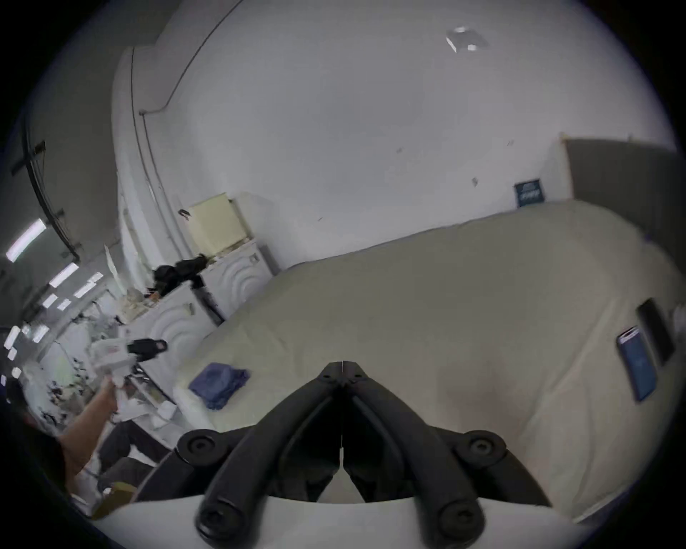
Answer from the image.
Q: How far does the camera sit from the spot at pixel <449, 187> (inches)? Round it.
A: 37 inches or so.
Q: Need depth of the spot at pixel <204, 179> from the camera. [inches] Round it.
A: Looks like 63 inches.
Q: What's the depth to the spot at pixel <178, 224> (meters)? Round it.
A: About 1.66 meters from the camera.
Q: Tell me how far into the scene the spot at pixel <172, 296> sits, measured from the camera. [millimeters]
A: I'd estimate 921 millimeters.
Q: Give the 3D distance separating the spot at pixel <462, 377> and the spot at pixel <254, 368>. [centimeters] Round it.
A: About 57 centimeters, straight-line.
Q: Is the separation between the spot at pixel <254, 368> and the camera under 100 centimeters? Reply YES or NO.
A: YES
